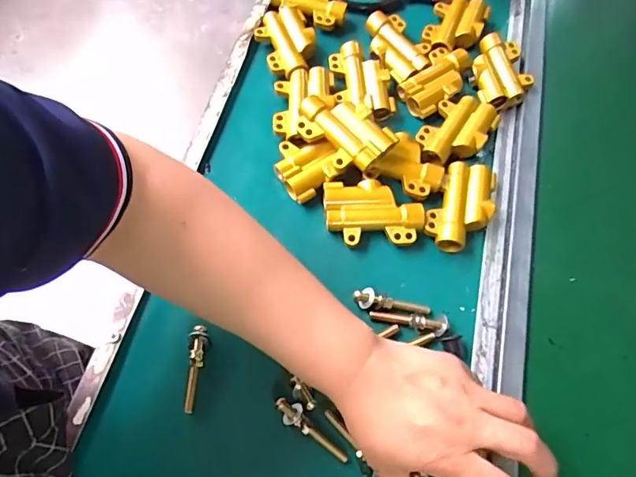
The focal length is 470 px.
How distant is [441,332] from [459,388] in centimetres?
7.6

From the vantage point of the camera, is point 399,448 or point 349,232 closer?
point 399,448

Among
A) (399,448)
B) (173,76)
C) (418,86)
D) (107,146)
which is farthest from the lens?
(173,76)

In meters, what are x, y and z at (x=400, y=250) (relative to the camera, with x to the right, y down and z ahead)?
(0.072, 0.011, 0.416)

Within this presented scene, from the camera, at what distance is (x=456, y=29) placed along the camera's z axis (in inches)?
19.93

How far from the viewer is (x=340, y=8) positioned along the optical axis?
0.506 meters

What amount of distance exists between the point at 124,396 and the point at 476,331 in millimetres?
275

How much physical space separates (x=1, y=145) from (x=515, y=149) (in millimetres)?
431

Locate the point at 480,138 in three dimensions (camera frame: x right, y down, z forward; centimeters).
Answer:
(15.4, -9.5, 44.6)

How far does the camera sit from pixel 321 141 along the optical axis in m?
0.430

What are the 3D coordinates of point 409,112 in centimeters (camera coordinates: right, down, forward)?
(9.3, -12.8, 47.9)

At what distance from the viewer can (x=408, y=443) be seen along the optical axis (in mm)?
288

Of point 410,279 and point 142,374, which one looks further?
point 410,279

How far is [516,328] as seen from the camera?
15.10 inches

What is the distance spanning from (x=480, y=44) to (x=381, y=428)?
0.413 m

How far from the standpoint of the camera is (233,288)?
281 mm

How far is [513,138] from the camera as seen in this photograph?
18.67 inches

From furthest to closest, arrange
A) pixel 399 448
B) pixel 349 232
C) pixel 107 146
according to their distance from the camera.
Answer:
pixel 349 232 → pixel 399 448 → pixel 107 146

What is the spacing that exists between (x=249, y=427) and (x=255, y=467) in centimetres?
2.7

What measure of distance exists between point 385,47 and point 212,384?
1.208ft

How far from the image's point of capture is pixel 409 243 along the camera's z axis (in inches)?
16.08

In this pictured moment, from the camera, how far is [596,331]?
1.297 ft

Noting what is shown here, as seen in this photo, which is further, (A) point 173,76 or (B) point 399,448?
(A) point 173,76
